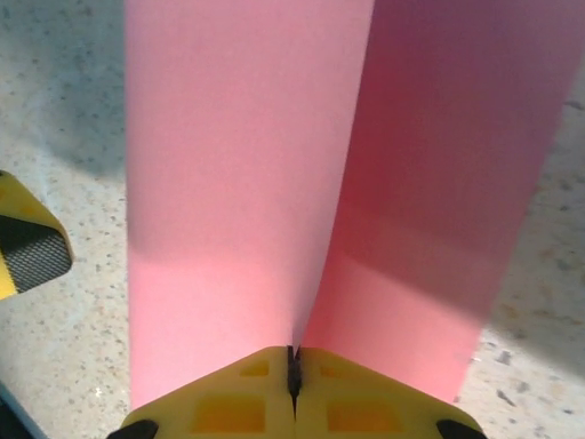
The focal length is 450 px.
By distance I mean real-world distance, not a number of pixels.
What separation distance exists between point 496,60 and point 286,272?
7.8 cm

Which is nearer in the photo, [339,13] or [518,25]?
[518,25]

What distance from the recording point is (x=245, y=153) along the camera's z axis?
0.13m

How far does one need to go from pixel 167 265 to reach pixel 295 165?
0.07m

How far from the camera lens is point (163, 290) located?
6.80 inches

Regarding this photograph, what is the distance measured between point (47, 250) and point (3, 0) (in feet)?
0.46

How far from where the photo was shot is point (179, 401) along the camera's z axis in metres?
0.07

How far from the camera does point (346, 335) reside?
4.95 inches

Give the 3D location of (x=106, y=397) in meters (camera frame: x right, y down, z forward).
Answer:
(-0.103, 0.098, 0.247)

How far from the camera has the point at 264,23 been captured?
11.3 cm

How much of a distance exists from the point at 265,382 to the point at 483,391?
0.192 ft

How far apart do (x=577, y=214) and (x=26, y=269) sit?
0.15 m

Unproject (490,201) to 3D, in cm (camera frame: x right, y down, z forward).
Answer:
(4.1, -0.4, 9.1)

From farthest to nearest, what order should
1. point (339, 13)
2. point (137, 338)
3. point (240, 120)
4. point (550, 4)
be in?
point (137, 338) → point (240, 120) → point (339, 13) → point (550, 4)

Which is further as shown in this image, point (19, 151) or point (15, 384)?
point (15, 384)

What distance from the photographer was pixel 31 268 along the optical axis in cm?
13.6

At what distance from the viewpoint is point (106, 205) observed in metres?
0.19

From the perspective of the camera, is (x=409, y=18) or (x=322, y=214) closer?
(x=409, y=18)

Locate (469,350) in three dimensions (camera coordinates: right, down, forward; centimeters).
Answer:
(4.1, 3.0, 10.4)

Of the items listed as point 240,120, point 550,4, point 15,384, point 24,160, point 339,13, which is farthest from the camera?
point 15,384

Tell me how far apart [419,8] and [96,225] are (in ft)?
0.55

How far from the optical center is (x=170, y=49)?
0.14m

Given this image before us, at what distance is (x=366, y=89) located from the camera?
0.10m
